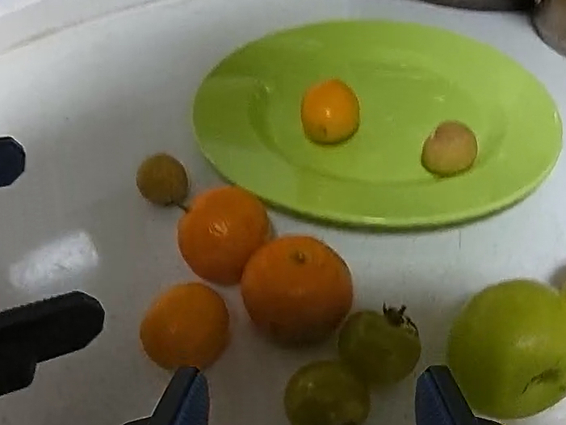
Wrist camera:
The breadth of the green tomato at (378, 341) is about 2.9 cm.
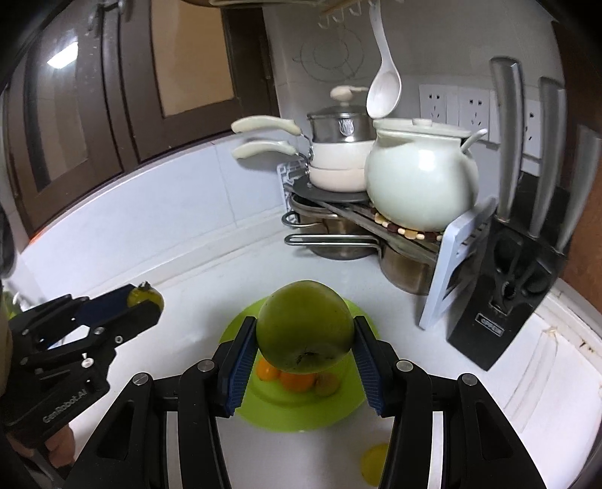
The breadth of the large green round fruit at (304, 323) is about 4.6 cm.
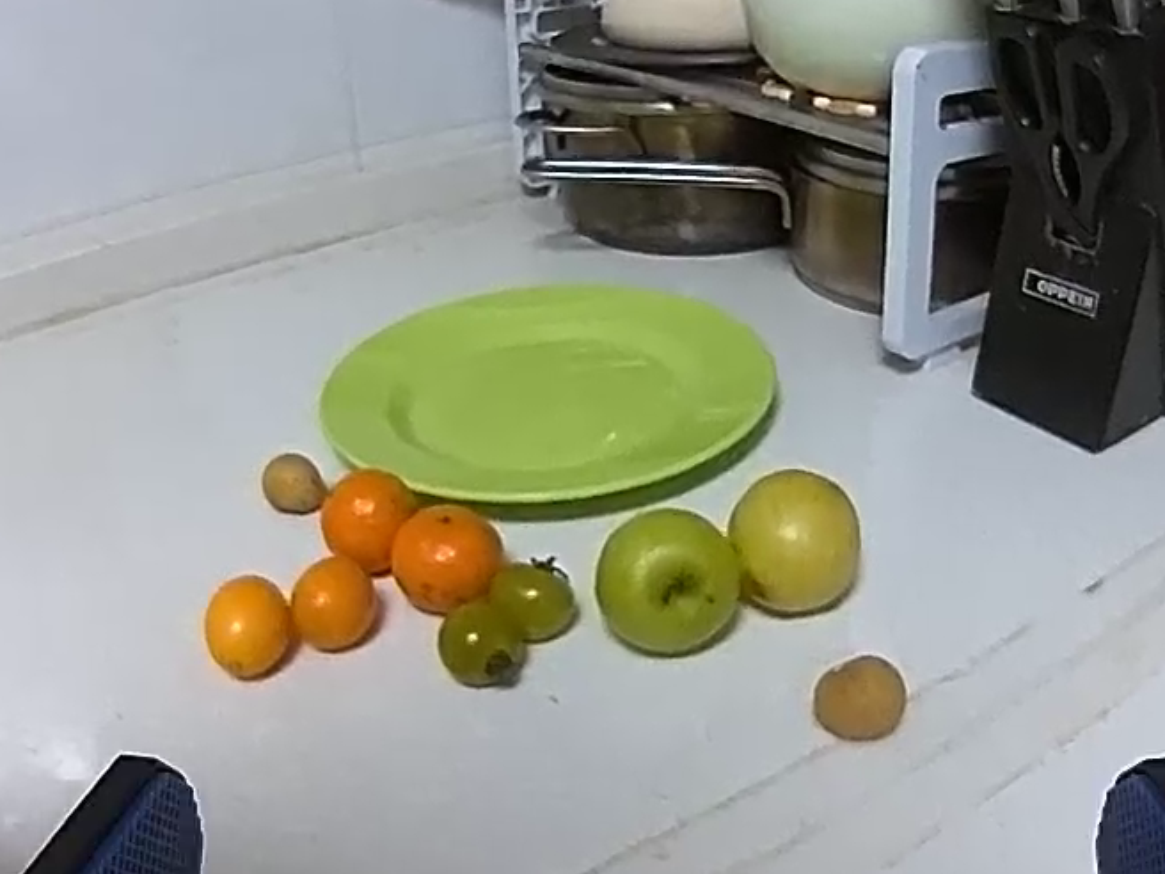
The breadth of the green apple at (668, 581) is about 4.9 cm.
